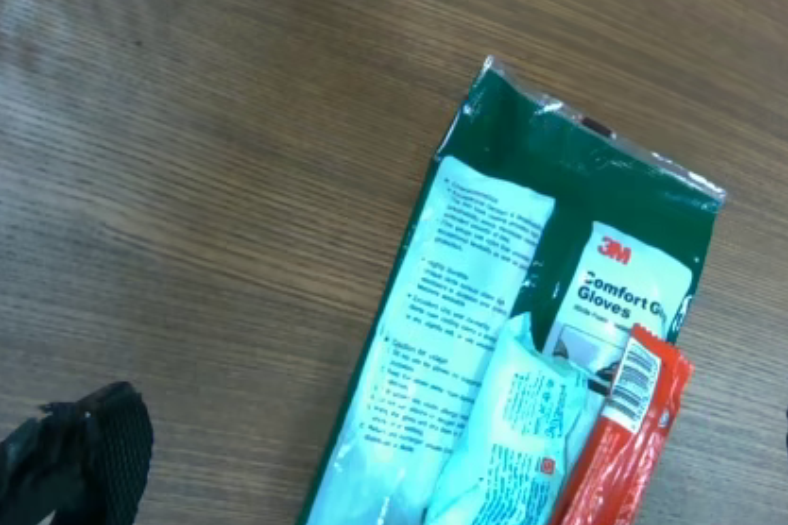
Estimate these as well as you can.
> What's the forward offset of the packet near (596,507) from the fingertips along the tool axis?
2.9 inches
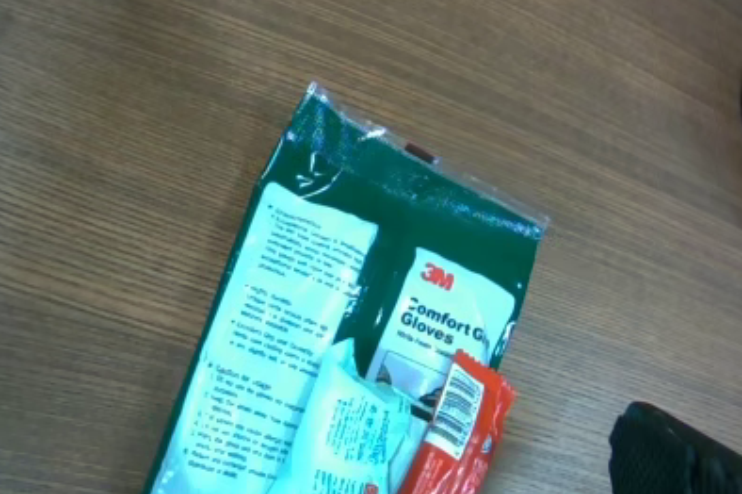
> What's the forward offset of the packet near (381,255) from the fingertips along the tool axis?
6.3 inches
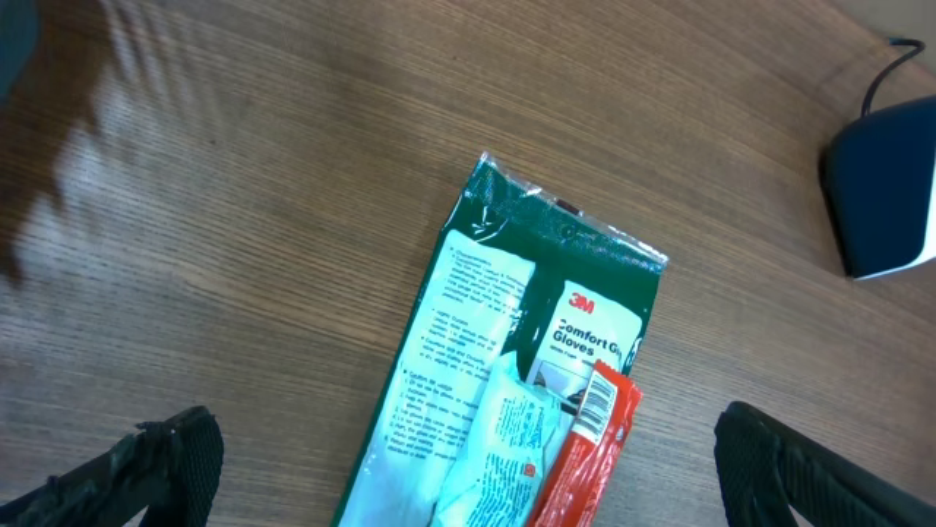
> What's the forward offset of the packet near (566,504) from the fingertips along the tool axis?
2.9 inches
